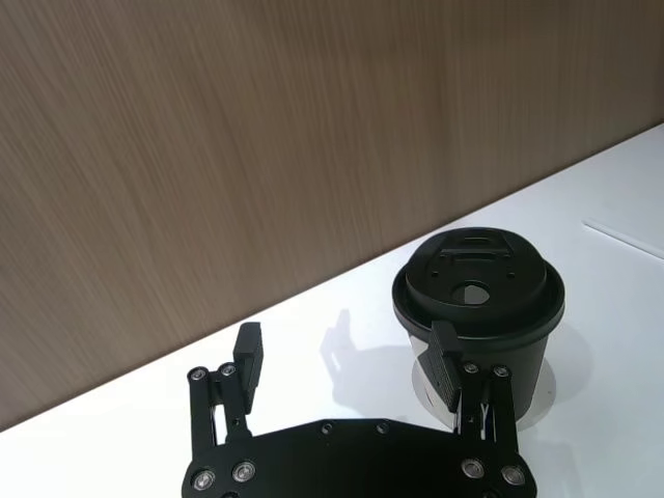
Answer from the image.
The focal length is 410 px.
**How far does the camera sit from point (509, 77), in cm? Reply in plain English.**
The z-distance from the camera to point (509, 77) is 44.1 centimeters.

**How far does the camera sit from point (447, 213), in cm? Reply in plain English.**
The z-distance from the camera to point (447, 213) is 47.7 centimeters.

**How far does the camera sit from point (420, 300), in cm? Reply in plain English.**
The z-distance from the camera to point (420, 300) is 20.8 centimeters.

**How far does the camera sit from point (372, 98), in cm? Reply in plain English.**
The z-distance from the camera to point (372, 98) is 37.7 centimeters.

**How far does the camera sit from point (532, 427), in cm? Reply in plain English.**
The z-distance from the camera to point (532, 427) is 24.6 centimeters.

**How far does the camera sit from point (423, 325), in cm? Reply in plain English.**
The z-distance from the camera to point (423, 325) is 20.1 centimeters.

